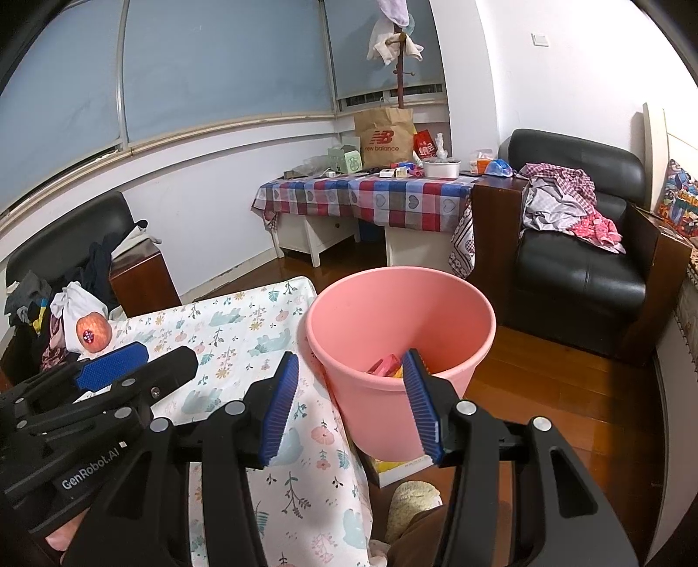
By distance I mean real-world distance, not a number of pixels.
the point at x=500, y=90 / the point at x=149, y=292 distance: 1821 mm
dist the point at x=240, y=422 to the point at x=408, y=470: 629 mm
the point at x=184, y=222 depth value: 1286 mm
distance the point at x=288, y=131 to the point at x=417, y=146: 871 mm
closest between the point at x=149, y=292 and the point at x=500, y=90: the point at x=149, y=292
